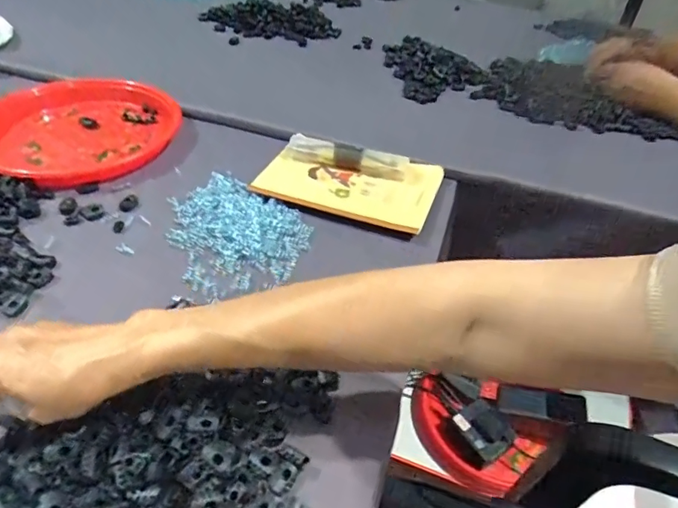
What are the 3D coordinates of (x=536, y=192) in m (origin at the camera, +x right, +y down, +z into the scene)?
(0.252, -0.079, 0.614)

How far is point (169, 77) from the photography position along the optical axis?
1.218 m

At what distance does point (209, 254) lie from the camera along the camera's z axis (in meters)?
0.498

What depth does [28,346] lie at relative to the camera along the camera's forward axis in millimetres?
301

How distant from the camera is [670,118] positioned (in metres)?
0.738

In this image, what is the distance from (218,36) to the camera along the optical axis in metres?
1.012

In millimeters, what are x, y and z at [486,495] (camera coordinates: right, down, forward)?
(218, 355, 713)

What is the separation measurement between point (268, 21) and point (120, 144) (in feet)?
1.657

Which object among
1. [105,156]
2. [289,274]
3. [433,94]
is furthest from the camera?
[433,94]

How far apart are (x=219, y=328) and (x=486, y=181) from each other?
44.3 cm

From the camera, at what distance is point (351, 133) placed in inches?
46.88

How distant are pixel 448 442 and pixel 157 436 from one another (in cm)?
52.9

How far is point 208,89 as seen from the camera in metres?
1.212

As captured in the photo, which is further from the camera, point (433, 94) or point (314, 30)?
point (314, 30)

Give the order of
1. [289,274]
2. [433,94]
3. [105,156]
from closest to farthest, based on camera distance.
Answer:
[289,274]
[105,156]
[433,94]

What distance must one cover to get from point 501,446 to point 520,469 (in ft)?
0.176

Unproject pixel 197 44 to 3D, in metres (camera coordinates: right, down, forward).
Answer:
(-0.320, -0.474, 1.074)

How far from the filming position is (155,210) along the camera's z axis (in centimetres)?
55.0

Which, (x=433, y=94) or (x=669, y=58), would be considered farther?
(x=669, y=58)

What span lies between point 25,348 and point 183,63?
102.3cm

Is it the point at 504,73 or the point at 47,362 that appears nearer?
the point at 47,362

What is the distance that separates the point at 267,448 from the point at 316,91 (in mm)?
878

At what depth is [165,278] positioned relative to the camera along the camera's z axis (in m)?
0.470
